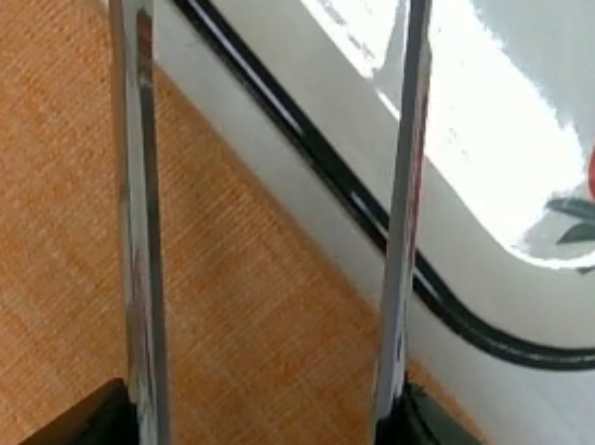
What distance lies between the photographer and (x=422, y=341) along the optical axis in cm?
22.7

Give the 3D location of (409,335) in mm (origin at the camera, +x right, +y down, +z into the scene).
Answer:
(30, 30, 224)

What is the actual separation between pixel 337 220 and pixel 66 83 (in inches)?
2.99

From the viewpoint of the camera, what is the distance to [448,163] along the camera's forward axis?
0.221 metres

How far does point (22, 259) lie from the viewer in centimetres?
22.4

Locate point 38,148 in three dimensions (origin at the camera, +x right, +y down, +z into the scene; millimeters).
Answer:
(-65, -18, 216)

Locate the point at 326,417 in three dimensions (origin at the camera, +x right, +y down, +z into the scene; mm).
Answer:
(8, 51, 218)

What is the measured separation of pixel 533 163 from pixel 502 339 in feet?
0.150

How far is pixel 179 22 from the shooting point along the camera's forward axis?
221 millimetres

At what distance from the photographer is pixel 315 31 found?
8.64 inches

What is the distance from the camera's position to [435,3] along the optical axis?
8.55 inches

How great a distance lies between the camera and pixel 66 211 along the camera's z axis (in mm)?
219

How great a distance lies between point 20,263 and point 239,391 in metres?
0.067

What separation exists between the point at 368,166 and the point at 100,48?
7.1cm

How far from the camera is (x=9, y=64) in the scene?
8.40 inches

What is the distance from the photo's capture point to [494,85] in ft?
0.717

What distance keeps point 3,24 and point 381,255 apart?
0.109 metres

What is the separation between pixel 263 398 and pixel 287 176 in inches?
2.29
